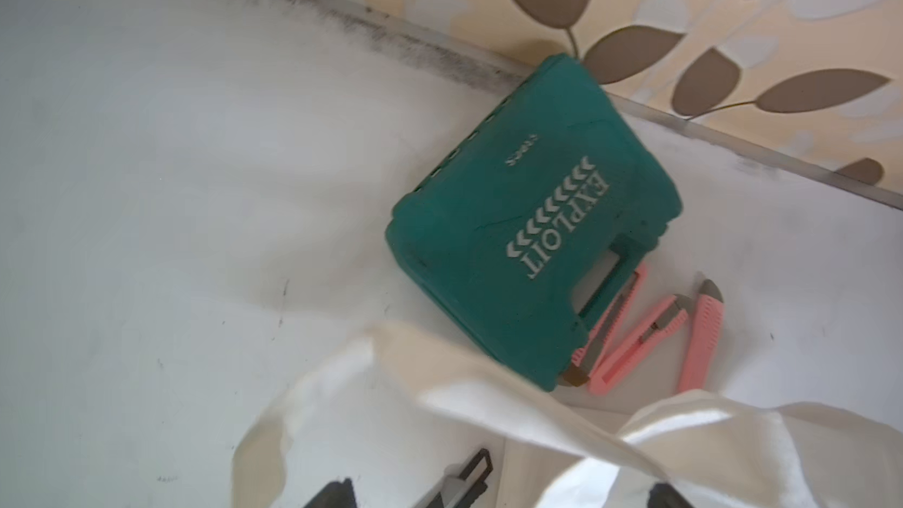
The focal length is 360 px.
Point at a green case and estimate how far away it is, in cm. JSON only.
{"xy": [550, 188], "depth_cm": 31.9}
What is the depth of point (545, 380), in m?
0.31
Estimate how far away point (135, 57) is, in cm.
27.6
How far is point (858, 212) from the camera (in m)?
0.53
